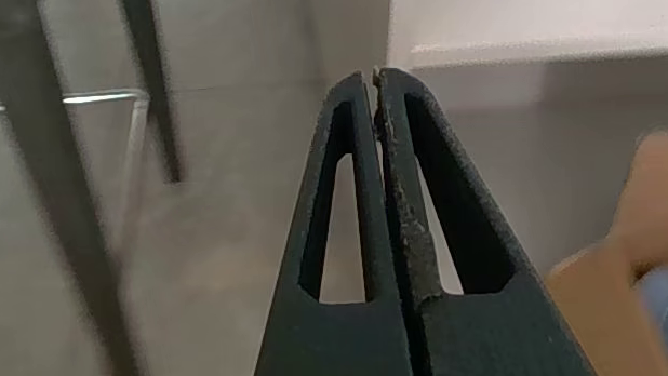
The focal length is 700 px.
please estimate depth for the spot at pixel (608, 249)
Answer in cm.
70.6 centimeters
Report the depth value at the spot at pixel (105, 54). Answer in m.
1.325 meters
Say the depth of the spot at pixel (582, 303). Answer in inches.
27.4 inches
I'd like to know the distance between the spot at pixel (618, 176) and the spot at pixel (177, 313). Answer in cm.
59.9 centimeters
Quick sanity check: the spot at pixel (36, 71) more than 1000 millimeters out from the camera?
no
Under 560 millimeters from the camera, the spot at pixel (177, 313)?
no
